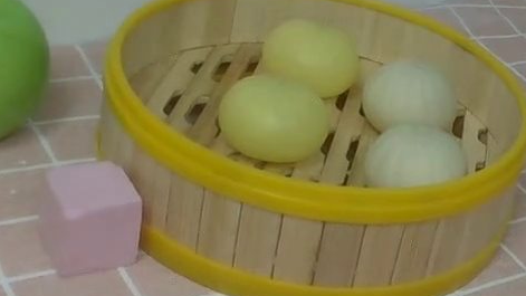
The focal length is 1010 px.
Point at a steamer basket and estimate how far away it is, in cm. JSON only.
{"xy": [299, 240], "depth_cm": 43.4}
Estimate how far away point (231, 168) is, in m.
0.423
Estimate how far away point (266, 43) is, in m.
0.589
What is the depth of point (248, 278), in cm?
44.2
